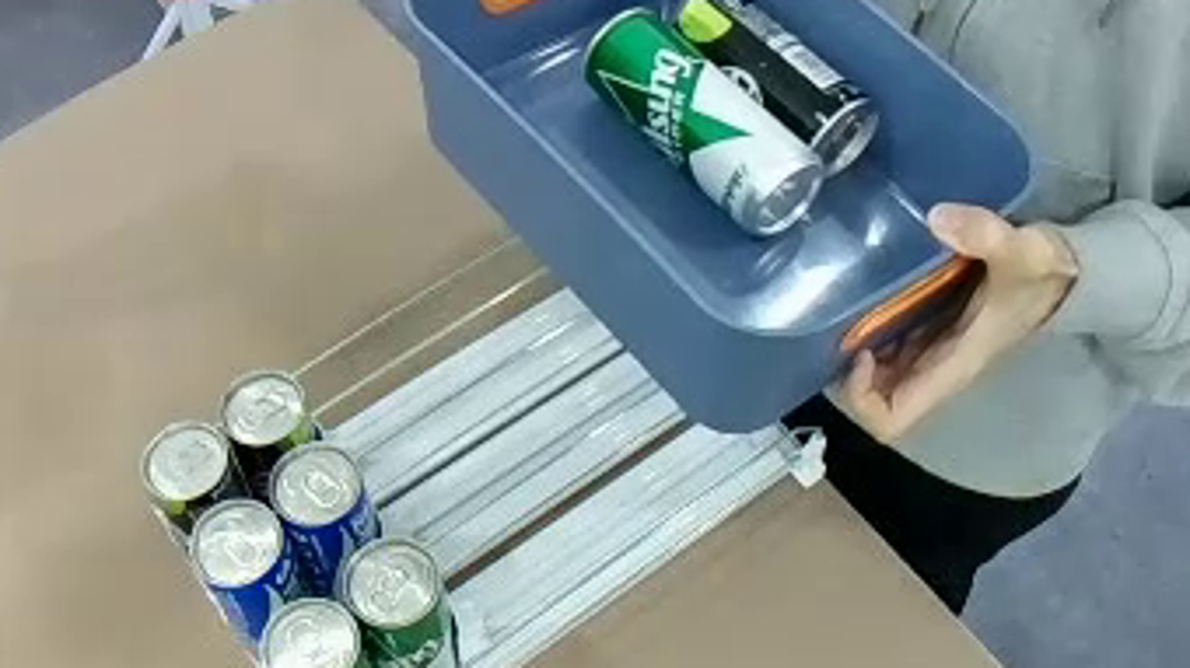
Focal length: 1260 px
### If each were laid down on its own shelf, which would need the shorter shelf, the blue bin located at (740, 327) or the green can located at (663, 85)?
the green can

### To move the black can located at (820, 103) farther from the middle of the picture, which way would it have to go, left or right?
right

